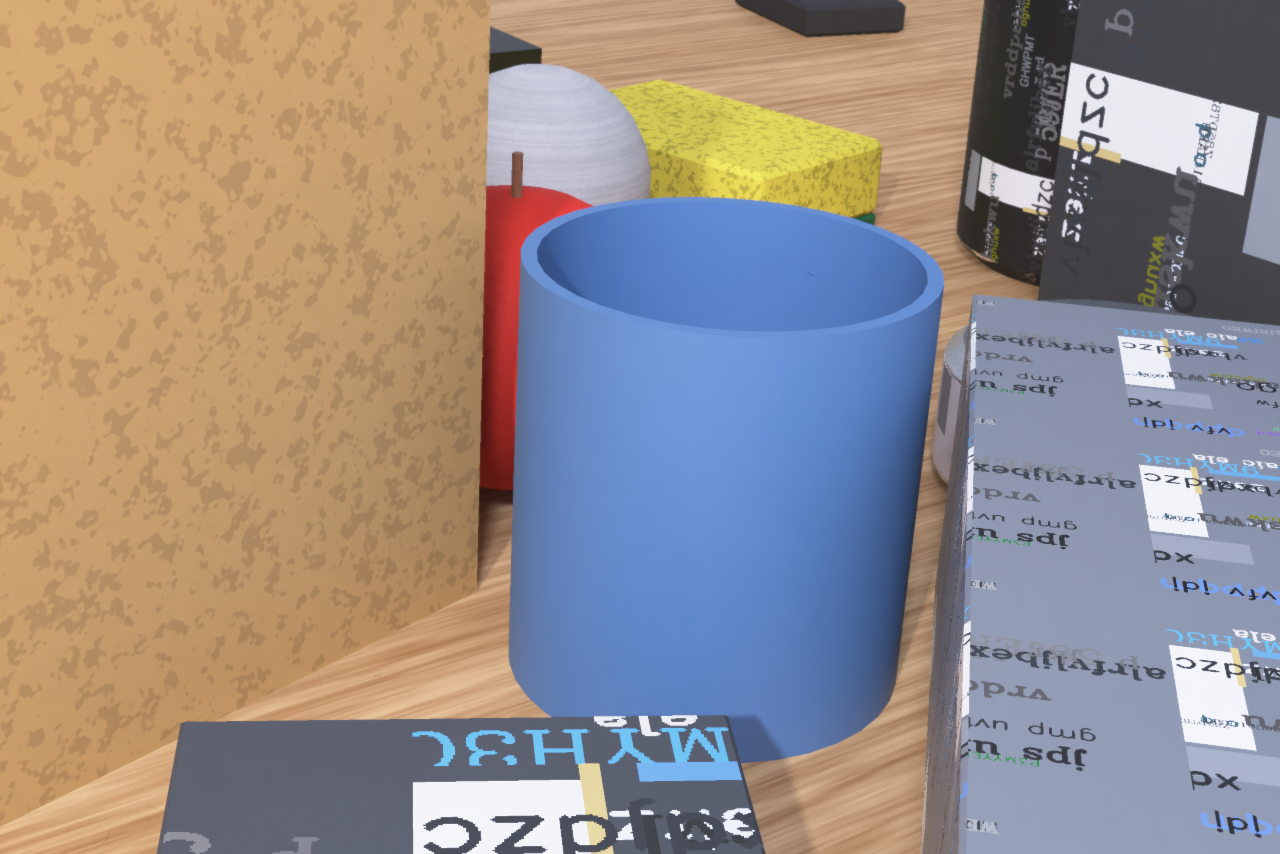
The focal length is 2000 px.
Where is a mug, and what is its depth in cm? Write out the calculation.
Position in the image: (718, 465)
Edges: (514, 453), (917, 501)
Apparent size = √((917 − 514)² + (501 − 453)²) = 406 px
Real size ≈ 7.6 cm
Depth = focal length × real size ÷ apparent size = 2000 × 7.6 ÷ 406 = 37.4 cm
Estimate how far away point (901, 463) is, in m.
0.365
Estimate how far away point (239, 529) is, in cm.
36.6
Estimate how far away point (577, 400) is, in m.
0.354
